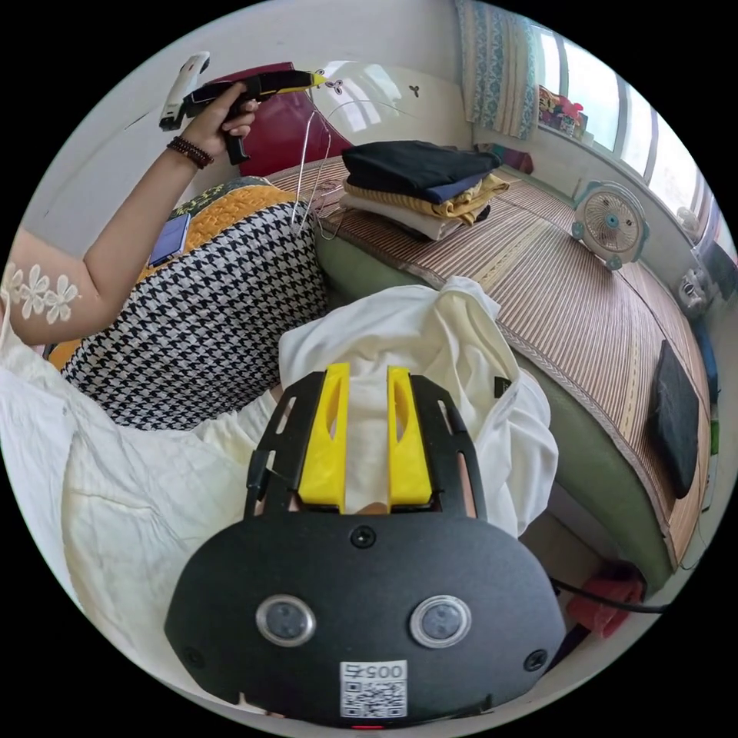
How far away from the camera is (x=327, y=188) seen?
64.8 cm

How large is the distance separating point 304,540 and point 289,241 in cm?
54.9

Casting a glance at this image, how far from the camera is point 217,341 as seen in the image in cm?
45.0

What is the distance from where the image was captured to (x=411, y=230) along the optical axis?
0.470 meters

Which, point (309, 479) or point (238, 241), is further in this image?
point (238, 241)

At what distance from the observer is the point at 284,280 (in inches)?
19.22

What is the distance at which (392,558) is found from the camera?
4.0 cm

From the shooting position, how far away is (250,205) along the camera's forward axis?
14.34 inches

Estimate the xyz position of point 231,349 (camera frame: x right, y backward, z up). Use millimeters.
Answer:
(-365, -492, 62)

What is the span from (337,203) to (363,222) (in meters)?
0.174

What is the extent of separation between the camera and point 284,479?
63mm

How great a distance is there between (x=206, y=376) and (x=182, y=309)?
0.197 m

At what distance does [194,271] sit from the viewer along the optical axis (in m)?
0.317

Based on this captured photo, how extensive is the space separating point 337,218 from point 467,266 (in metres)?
0.397

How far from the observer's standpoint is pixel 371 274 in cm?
46.7

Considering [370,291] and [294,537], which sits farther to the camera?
[370,291]

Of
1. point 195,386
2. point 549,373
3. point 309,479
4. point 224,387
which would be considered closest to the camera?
point 309,479

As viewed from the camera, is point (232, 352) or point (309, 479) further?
point (232, 352)

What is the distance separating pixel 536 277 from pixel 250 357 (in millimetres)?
784

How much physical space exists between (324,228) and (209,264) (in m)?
0.327

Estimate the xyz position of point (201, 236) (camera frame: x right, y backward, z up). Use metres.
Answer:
(-0.380, -0.332, 0.305)

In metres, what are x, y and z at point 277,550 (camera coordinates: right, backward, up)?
(-0.024, -0.040, -0.045)

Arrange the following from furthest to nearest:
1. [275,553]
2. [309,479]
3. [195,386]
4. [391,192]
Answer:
[195,386]
[391,192]
[309,479]
[275,553]
